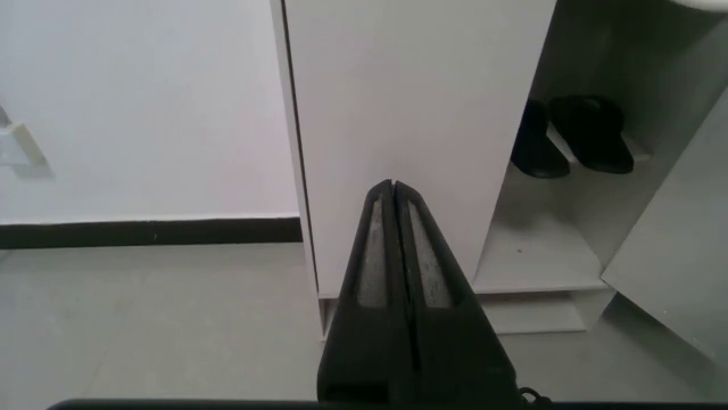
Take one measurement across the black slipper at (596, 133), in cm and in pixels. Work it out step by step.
Real size ~ 8.0 cm
Endpoints: (565, 141), (623, 128)
Apparent size = sqrt((623 - 565)**2 + (141 - 128)**2) = 59 px
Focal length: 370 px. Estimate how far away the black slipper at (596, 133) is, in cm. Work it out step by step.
Distance = focal length * real size / apparent size = 370 * 8.0 / 59 = 50.2 cm
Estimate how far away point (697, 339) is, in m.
0.491
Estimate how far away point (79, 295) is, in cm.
72.6
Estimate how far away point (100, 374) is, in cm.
61.2
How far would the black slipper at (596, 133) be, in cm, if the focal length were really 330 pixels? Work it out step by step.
Distance = focal length * real size / apparent size = 330 * 8.0 / 59 = 44.7 cm
